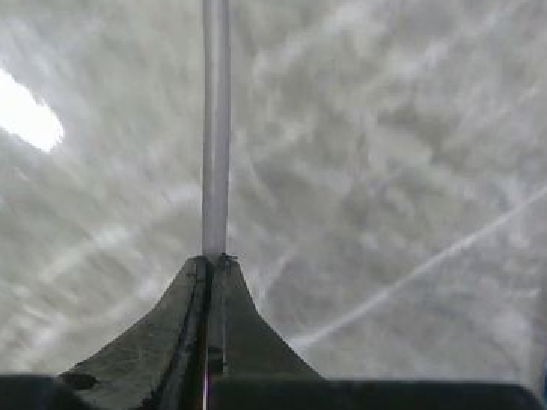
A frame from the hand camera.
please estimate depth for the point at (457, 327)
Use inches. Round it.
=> Close to 10 inches.
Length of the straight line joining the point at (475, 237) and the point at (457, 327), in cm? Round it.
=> Somewhere around 4 centimeters.
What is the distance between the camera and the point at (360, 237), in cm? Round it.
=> Maybe 24 centimeters.
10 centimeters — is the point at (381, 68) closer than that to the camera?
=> no
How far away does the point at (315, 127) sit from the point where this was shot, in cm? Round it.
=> 23 centimeters.
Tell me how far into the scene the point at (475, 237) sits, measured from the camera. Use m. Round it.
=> It's roughly 0.25 meters from the lens.
